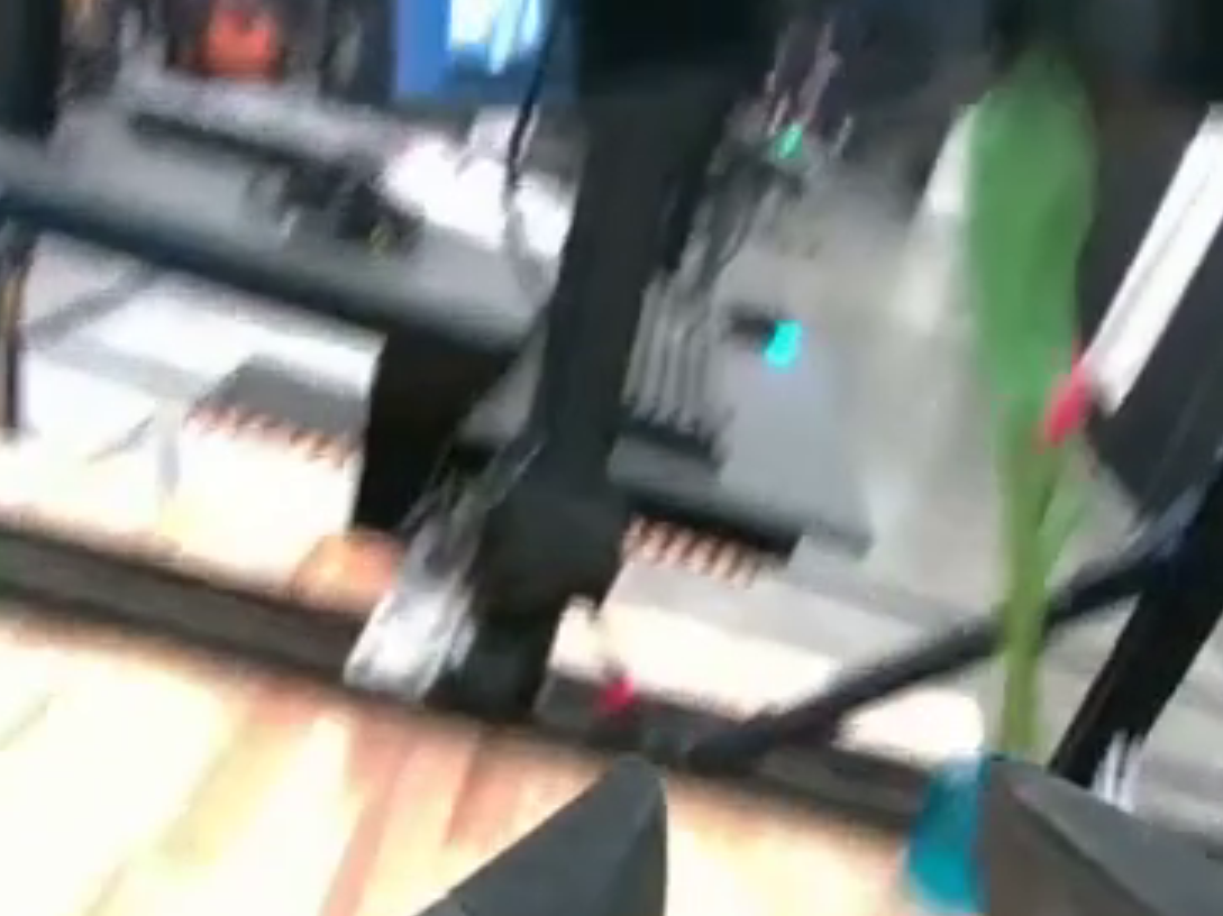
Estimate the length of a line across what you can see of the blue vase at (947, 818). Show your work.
Real span ≈ 9.0 cm
Edge pixels: (941, 909), (951, 762)
Apparent span = √((951 − 941)² + (909 − 762)²) = 147 px
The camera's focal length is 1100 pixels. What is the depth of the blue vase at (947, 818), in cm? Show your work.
Depth = focal length × real span ÷ apparent span = 1100 × 9.0 ÷ 147 = 67.3 cm
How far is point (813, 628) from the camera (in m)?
2.765
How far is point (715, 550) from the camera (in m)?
0.933
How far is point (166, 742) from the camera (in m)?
0.558
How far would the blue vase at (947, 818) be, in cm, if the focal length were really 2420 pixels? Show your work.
Depth = focal length × real span ÷ apparent span = 2420 × 9.0 ÷ 147 = 148.2 cm
